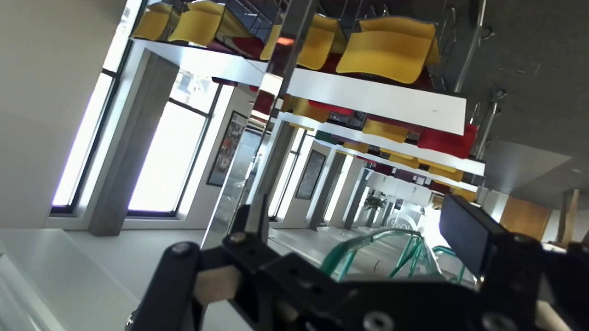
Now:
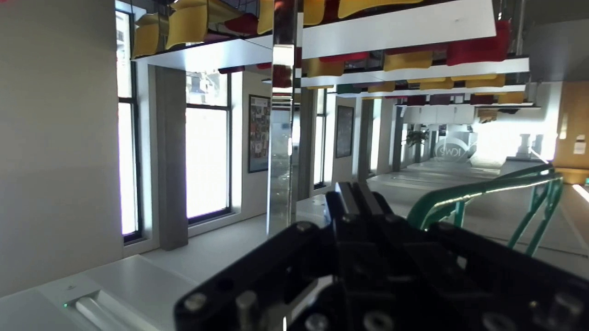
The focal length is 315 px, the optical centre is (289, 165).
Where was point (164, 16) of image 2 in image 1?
[178, 11]
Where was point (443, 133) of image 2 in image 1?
[399, 207]
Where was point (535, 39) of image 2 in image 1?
[494, 150]
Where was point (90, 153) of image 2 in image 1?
[51, 111]
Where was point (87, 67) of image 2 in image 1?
[83, 28]
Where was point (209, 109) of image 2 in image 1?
[189, 110]
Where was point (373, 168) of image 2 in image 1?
[327, 219]
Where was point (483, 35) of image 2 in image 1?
[453, 131]
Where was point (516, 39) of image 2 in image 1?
[480, 145]
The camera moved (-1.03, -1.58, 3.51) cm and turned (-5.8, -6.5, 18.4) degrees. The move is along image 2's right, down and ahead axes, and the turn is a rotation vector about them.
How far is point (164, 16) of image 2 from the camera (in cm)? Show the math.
Same point in image 1: (178, 11)
Lens distortion: small
With the camera's turn undone = (178, 11) rotated by (5.8, 6.5, -18.4) degrees = (164, 16)
Shift in x = 164 - 164 = 0 px, too small to triangulate
Depth ~ 271.5 cm
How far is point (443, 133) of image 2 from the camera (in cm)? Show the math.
Same point in image 1: (399, 207)
Lens distortion: small
With the camera's turn undone = (399, 207) rotated by (5.8, 6.5, -18.4) degrees = (443, 132)
Shift in y = 132 - 133 = -1 px, too small to triangulate
Depth ~ 783.0 cm
